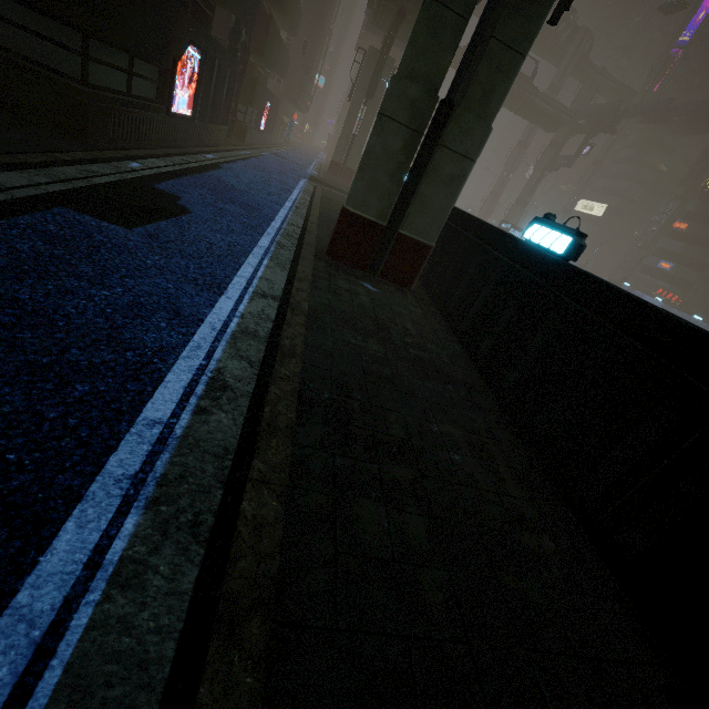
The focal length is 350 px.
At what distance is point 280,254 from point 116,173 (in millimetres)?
3665

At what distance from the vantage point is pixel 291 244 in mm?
7797

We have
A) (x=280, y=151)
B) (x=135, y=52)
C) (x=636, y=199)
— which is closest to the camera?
(x=135, y=52)

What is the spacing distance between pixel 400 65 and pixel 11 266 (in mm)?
6785

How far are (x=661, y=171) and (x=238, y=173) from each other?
8399 centimetres

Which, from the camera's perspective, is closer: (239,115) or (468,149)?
(468,149)

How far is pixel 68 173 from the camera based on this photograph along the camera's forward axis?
5941mm

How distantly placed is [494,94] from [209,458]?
25.6 feet

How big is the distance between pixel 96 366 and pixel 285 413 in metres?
1.49

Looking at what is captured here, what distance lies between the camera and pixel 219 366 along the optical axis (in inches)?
131

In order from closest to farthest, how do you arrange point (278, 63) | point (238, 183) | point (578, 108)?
point (238, 183) → point (278, 63) → point (578, 108)

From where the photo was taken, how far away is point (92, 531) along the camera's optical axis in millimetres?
1822

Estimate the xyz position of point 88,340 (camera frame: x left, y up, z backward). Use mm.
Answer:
(2200, 114, -2928)

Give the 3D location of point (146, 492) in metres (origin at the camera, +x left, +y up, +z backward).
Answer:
(1.23, -0.81, -2.09)

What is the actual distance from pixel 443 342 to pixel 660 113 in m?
70.9

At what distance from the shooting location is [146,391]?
2725 millimetres

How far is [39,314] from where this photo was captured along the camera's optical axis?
2961 millimetres

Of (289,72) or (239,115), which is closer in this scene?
(239,115)

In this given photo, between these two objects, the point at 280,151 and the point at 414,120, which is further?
the point at 280,151

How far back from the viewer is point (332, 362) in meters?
4.19

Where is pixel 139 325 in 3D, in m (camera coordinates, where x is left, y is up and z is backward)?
(2.04, 0.28, -3.36)

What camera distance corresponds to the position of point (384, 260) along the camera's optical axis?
26.4 feet

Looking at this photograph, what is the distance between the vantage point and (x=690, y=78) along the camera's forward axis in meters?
63.7
